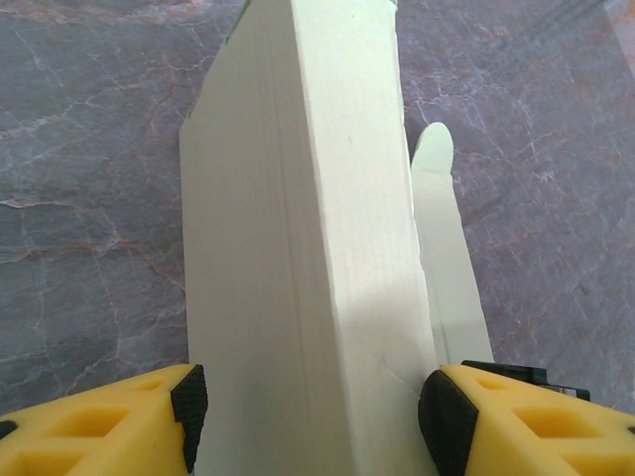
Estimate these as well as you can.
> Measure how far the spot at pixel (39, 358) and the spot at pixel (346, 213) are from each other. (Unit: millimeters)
115 mm
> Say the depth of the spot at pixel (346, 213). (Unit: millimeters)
87 mm
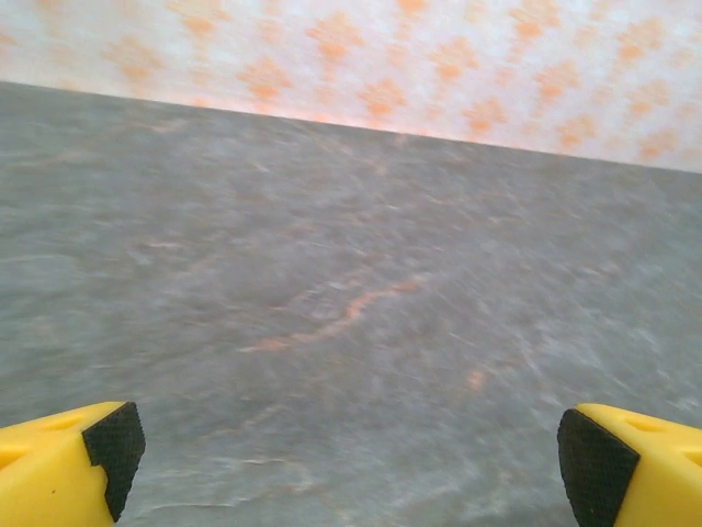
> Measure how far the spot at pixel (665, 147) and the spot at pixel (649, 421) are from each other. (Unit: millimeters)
734 mm
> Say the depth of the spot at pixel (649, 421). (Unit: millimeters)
80 mm
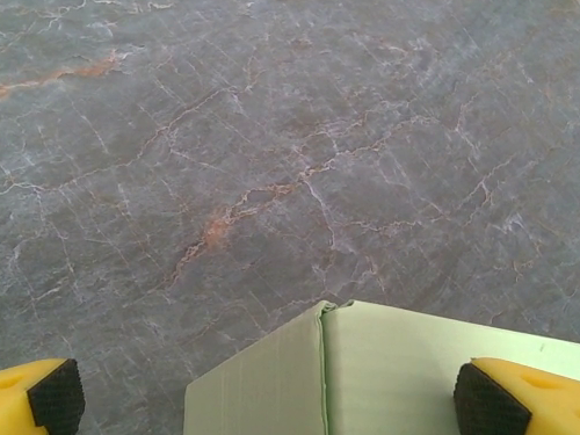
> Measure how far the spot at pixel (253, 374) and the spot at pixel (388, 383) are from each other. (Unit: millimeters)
39 mm
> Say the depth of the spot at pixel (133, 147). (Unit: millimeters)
206 mm
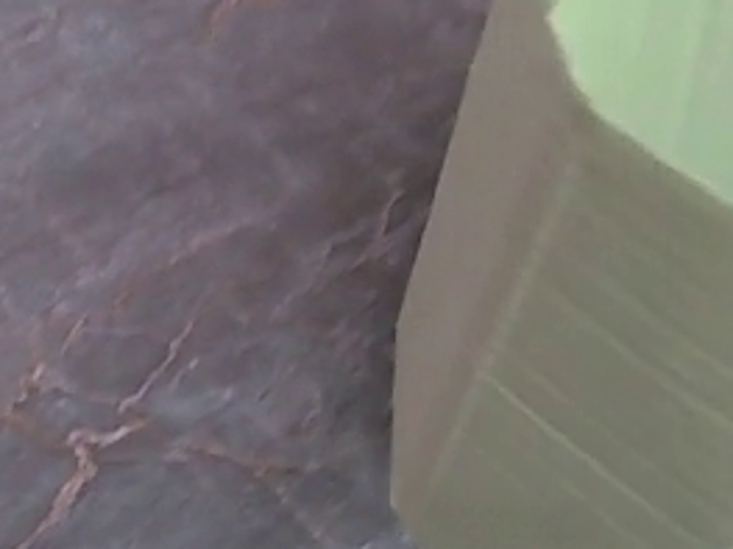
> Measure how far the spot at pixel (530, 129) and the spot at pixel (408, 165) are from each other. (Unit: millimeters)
151 mm
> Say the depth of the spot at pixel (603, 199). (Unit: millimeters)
114 mm
